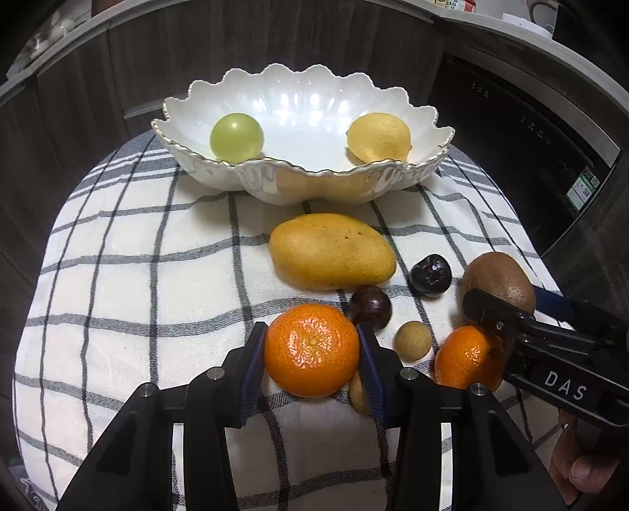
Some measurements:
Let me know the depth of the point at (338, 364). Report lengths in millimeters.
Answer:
95
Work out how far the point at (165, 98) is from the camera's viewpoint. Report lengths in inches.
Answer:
19.1
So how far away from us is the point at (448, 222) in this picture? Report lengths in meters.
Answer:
0.199
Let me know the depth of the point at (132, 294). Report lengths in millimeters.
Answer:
130
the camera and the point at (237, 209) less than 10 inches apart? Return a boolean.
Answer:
True
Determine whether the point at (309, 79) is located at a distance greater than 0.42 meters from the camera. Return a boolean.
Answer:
False
